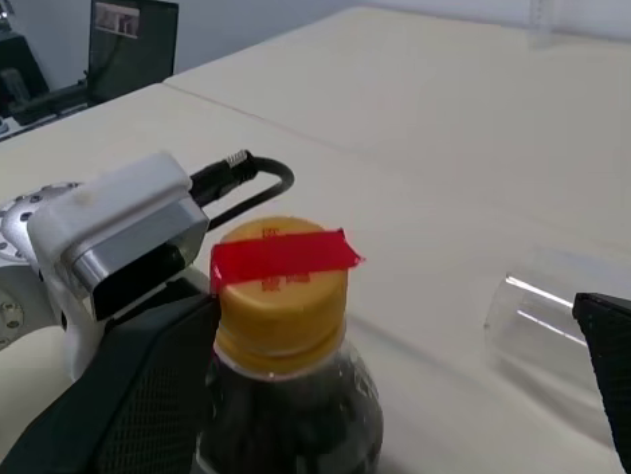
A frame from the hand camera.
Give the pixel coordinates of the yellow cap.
(x=282, y=293)
